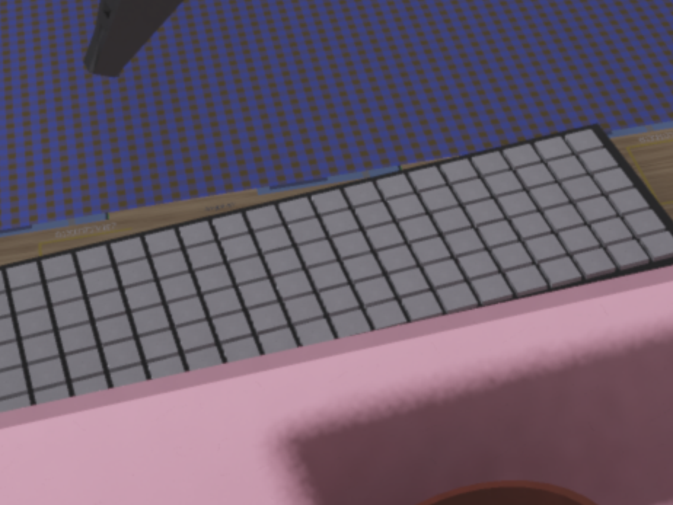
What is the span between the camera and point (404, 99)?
2419 mm

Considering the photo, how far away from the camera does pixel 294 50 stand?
2543 millimetres

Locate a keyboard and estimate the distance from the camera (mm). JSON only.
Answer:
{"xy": [286, 274], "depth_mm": 757}

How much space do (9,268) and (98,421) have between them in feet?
1.206

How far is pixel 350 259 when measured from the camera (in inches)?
29.92

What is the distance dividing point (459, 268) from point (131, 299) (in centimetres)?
17.2

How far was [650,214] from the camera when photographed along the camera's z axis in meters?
0.776

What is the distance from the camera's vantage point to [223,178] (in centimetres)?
228.5

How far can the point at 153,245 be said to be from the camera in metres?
0.776

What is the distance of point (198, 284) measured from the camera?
29.74 inches

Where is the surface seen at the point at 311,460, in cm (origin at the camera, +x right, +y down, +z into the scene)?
(-0.8, 6.6, 45.3)

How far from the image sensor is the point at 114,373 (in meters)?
0.706

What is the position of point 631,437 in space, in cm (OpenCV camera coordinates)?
(10.0, 6.3, 48.8)
